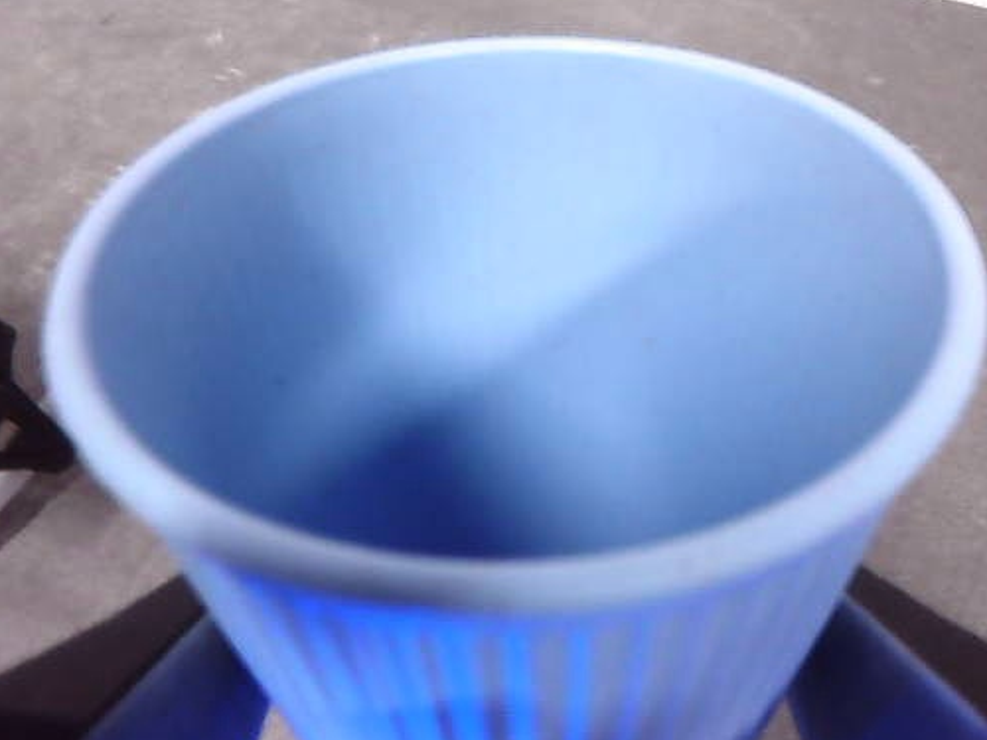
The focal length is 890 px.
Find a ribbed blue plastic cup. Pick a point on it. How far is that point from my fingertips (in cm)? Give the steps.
Where the fingertips would meet: at (530, 537), depth: about 13.4 cm
Ribbed blue plastic cup: at (518, 373), depth: about 12.9 cm
Forward = object depth - fingertip depth = 12.9 - 13.4 = -0.5 cm
Right of the fingertips: about -0.2 cm
Down from the fingertips: about -2.5 cm
Straight-line distance = sqrt(forward^2 + right^2 + down^2) = sqrt((-0.5)^2 + (-0.2)^2 + (-2.5)^2) = 2.6 cm
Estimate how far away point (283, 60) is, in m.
0.568
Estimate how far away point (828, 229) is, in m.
0.093
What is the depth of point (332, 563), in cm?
5.6
